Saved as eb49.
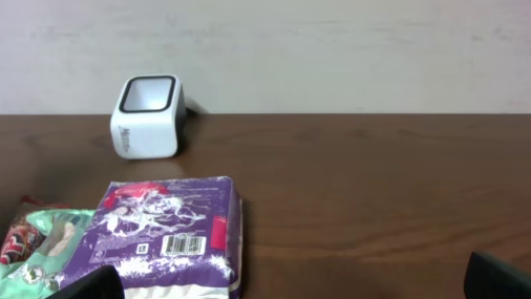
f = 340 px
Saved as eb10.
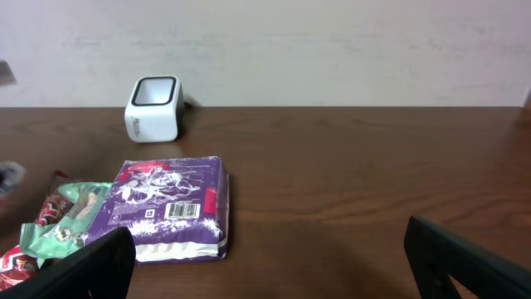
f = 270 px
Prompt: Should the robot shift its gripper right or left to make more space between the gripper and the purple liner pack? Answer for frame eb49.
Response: right

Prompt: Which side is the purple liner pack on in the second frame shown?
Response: left

